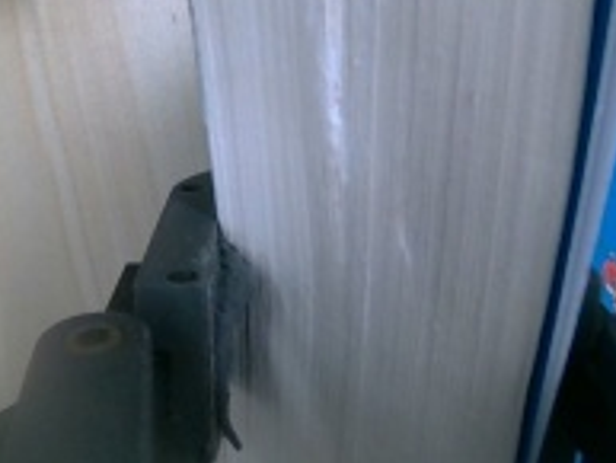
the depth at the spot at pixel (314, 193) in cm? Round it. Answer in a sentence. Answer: In this image, the depth of the spot at pixel (314, 193) is roughly 8 cm.
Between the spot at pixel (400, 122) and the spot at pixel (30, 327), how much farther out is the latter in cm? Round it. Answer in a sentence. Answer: The additional distance from the camera to the spot at pixel (30, 327), beyond the spot at pixel (400, 122), is 11 cm.
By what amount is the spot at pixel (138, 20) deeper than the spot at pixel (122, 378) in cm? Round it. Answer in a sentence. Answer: Along the optical axis, the spot at pixel (138, 20) is offset behind the spot at pixel (122, 378) by 14 cm.
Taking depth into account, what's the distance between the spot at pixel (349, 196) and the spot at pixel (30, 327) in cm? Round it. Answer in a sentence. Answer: The real-world distance between the spot at pixel (349, 196) and the spot at pixel (30, 327) is approximately 14 cm.
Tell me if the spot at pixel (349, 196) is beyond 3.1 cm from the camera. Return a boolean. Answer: True
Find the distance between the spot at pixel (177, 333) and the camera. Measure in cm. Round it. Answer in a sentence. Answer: Looking through the camera, the spot at pixel (177, 333) is about 8 cm away.
